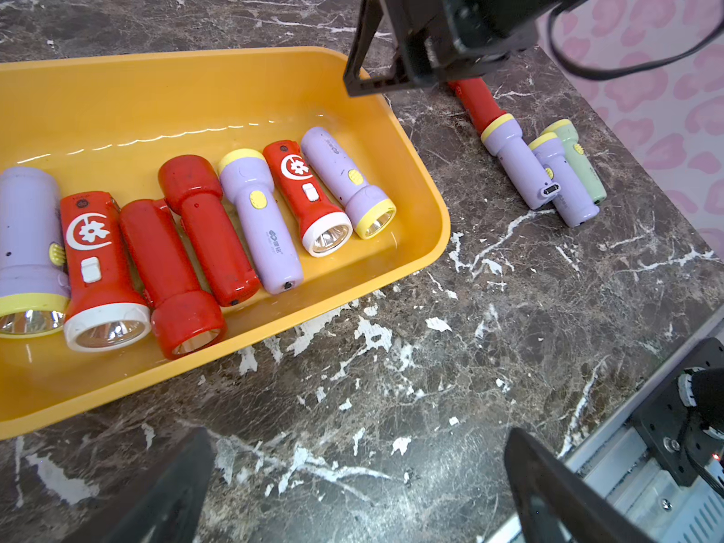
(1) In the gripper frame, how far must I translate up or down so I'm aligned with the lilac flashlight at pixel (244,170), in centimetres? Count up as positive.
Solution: 4.0
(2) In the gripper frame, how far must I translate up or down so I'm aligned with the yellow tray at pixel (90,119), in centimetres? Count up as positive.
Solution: 7.8
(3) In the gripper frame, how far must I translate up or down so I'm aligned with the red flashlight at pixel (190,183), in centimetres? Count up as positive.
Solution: 3.5
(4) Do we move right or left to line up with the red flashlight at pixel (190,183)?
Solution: left
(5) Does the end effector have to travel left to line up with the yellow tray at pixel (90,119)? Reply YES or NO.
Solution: YES
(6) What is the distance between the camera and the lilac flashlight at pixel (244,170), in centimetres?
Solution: 26.6
